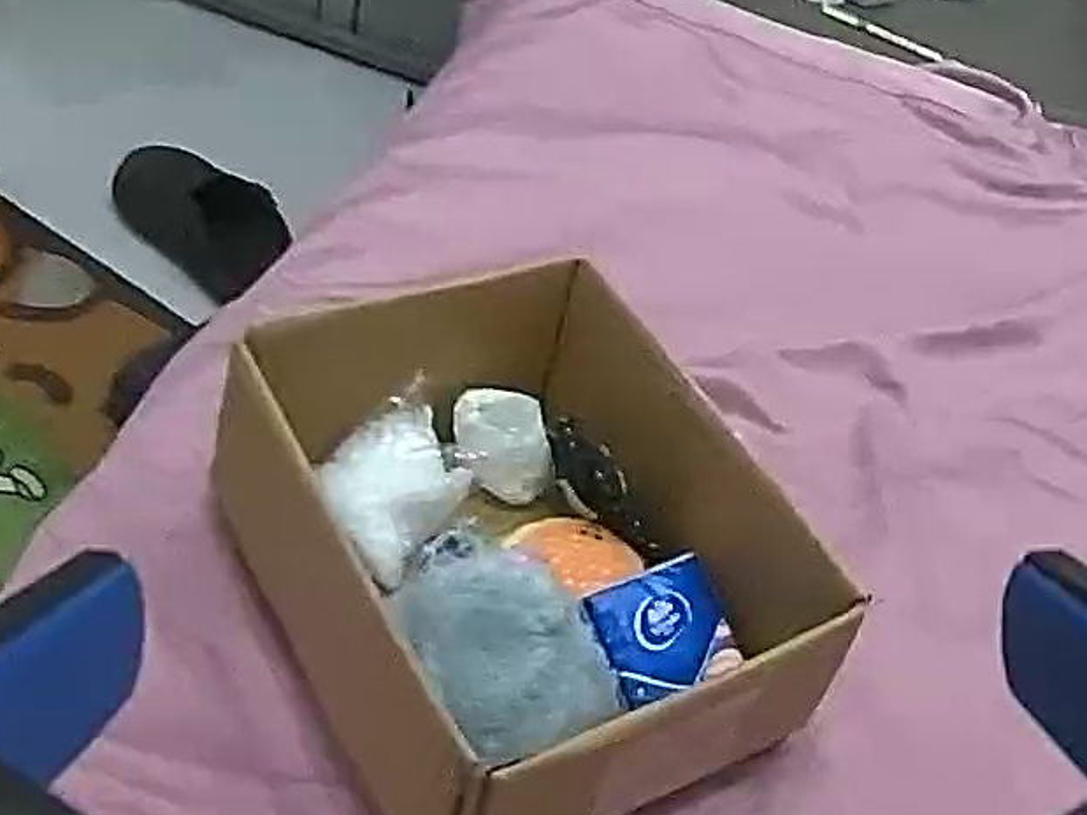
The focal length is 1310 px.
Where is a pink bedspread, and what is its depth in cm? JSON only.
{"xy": [991, 336], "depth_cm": 69.9}
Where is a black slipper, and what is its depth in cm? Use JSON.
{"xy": [220, 225], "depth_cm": 130.5}
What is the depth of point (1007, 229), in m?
0.787
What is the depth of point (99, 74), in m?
1.585
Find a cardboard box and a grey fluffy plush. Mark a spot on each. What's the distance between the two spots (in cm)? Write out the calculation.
Cardboard box: pixel (552, 327), depth ≈ 57.3 cm
Grey fluffy plush: pixel (492, 629), depth ≈ 40.7 cm
Difference in the image plane ≈ 8.9 cm
Depth difference = 57.3 - 40.7 = 16.6 cm
Straight-line distance = sqrt(difference in the image plane^2 + depth difference^2) = sqrt(8.9^2 + 16.6^2) = 18.8 cm
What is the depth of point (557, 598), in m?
0.422
